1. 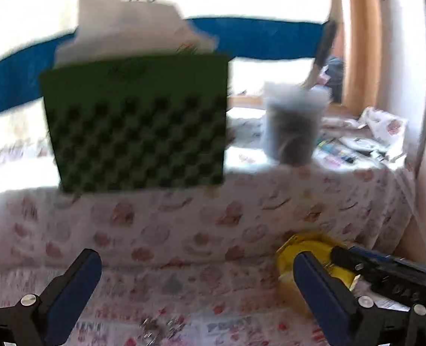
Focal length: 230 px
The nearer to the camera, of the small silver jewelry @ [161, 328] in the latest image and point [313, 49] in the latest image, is the small silver jewelry @ [161, 328] in the latest image.
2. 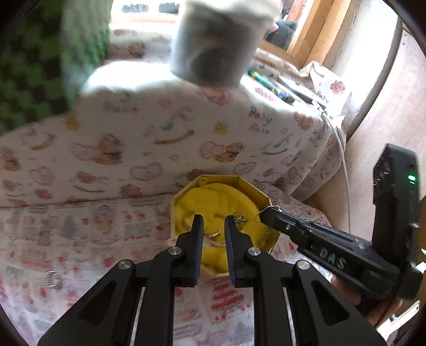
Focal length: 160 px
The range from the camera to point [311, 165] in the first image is 29.9 cm.
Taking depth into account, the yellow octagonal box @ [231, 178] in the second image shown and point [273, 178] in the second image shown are 11.8 cm apart.
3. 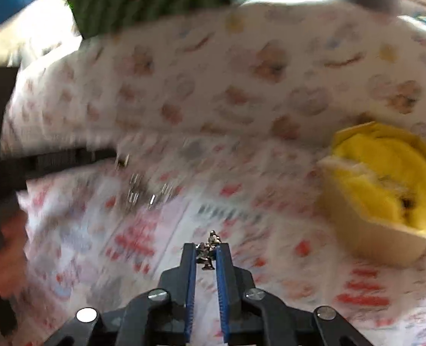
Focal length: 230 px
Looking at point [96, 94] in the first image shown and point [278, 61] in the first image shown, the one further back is point [278, 61] in the first image shown.
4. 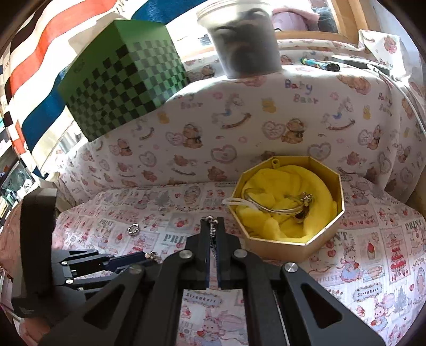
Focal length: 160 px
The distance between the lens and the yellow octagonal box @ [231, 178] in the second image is 21.1 cm.
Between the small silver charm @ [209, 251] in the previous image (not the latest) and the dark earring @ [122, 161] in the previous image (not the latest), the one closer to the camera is the small silver charm.
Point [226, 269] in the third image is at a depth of 9.4 cm.
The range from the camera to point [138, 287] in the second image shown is 6.4 cm.
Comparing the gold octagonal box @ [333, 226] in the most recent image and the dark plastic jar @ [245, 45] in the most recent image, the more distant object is the dark plastic jar.
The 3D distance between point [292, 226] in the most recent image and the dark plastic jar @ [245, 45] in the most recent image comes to 20.3 cm.
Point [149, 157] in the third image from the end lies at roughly 15.4 cm from the camera.
